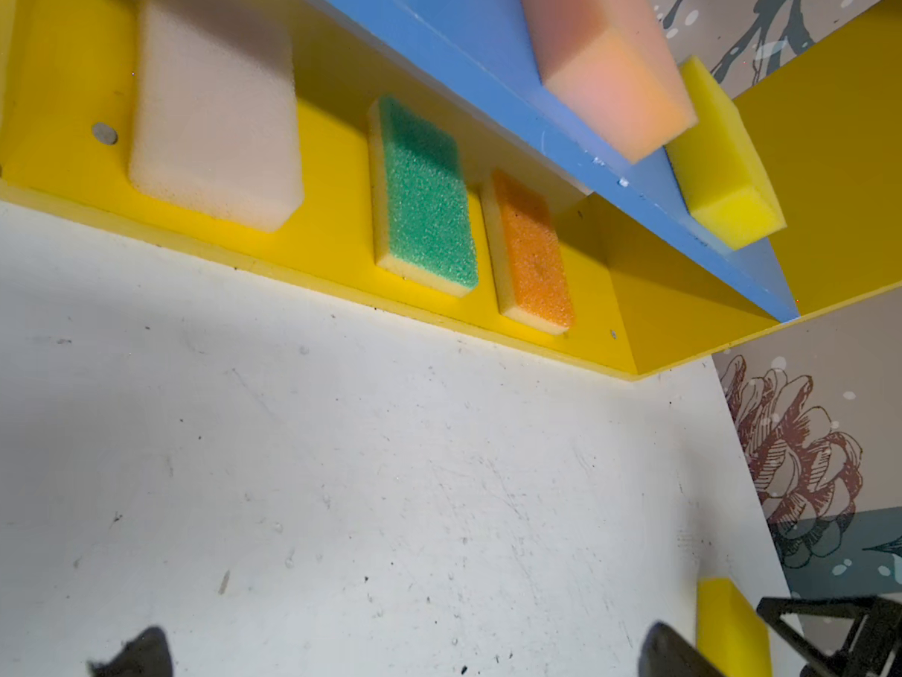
Of the white sponge at pixel column 215, row 158 and the orange sponge at pixel column 533, row 291, nearest the camera position is the white sponge.
The real-world length of the orange sponge at pixel column 533, row 291 comes to approximately 12.0 cm.
Comparing the green sponge at pixel column 418, row 189 with the yellow sponge at pixel column 726, row 189, the nearer to the camera is the yellow sponge.
The overall length of the green sponge at pixel column 418, row 189 works out to 11.4 cm.
